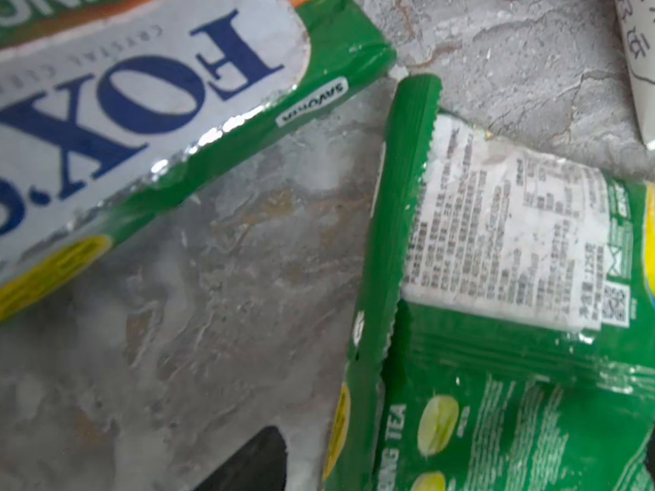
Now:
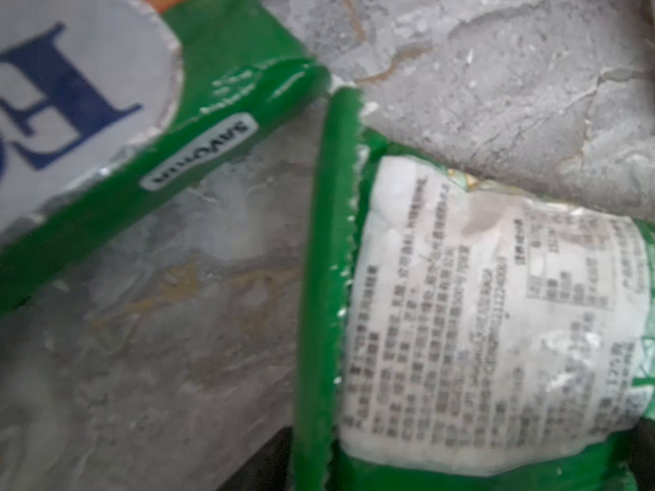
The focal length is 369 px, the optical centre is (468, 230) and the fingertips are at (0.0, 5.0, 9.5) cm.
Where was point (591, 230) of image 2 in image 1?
[569, 172]
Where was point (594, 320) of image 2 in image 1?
[570, 225]
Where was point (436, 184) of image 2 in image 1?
[465, 133]
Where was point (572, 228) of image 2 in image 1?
[556, 169]
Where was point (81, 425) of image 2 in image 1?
[202, 304]
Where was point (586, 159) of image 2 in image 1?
[572, 135]
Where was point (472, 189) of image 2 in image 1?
[489, 139]
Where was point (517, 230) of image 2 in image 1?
[518, 165]
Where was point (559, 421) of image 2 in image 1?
[549, 291]
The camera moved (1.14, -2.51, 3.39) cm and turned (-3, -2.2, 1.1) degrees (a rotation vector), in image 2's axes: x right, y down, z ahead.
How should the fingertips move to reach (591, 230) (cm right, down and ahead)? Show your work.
Match in image 1: (569, 172)
Lens distortion: small
With the camera's turn undone = (569, 172) rotated by (3, 2.2, -1.1) degrees = (584, 149)
Shift in y = 149 - 230 = -81 px
Pixels from centre = 149 - 230 = -81 px
Depth = (focal length · move down - pixels from centre · move ahead) / shift = (369 · (-2.51) - (-81) · 3.39) / (-81) = (-926.19 - (-274.59)) / (-81) = -651.6 / (-81) = 8.0 cm
Right of the camera = (x - centre x) · depth / focal length = (591 - 468) · 8.0 / 369 = 2.7 cm
Down from the camera = (y - centre y) · depth / focal length = (230 - 230) · 8.0 / 369 = 0.0 cm
Offset = (right, down, depth) - fingertips = (2.7, 0.0, 8.0) - (0.0, 5.0, 9.5) = (2.7, -5.0, -1.5) cm
Would closing now pinch that exact spot? no
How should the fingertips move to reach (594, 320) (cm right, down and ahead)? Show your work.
Match in image 1: (570, 225)
Lens distortion: small
With the camera's turn undone = (570, 225) rotated by (3, 2.2, -1.1) degrees = (585, 203)
Shift in y = 203 - 320 = -117 px
Pixels from centre = 203 - 230 = -27 px
Depth = (focal length · move down - pixels from centre · move ahead) / shift = (369 · (-2.51) - (-27) · 3.39) / (-117) = (-926.19 - (-91.53)) / (-117) = -834.66 / (-117) = 7.1 cm
Right of the camera ≈ 2.5 cm
Down from the camera ≈ 1.6 cm
Offset = (right, down, depth) - fingertips = (2.5, 1.6, 7.1) - (0.0, 5.0, 9.5) = (2.5, -3.4, -2.4) cm
Would closing now pinch that exact spot? no
